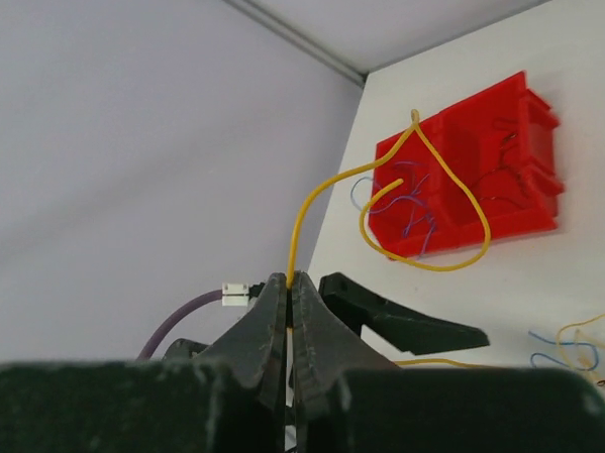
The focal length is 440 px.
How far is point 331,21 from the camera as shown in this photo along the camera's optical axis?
0.827 meters

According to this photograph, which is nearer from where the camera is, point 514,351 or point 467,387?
point 467,387

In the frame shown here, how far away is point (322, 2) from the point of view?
2.578 ft

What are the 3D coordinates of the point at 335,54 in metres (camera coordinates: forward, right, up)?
(0.931, 0.070, 0.367)

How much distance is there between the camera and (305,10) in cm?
82.2

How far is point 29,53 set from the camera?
673mm

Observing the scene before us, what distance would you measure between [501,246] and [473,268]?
4.5cm

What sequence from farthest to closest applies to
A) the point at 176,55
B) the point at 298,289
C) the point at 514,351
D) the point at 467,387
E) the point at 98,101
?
the point at 176,55
the point at 98,101
the point at 514,351
the point at 298,289
the point at 467,387

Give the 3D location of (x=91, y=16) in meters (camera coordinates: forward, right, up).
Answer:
(0.717, -0.354, 0.352)

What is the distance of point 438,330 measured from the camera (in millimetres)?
322

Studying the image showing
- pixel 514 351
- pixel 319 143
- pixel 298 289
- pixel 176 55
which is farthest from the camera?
pixel 319 143

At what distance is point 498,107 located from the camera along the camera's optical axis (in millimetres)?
542

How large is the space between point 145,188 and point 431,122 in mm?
491

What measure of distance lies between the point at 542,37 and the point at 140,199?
2.196ft

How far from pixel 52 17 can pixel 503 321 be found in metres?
0.797

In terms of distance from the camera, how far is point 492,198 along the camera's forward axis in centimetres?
56.9

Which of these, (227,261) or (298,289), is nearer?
(298,289)

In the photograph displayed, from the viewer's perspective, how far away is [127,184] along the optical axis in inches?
29.57

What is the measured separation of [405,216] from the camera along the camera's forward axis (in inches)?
25.59

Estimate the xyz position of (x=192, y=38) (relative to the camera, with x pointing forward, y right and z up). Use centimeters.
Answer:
(80.4, -20.6, 35.0)

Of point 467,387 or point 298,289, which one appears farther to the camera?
point 298,289

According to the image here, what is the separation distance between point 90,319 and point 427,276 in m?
0.551

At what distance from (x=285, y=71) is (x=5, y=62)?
49.4 cm
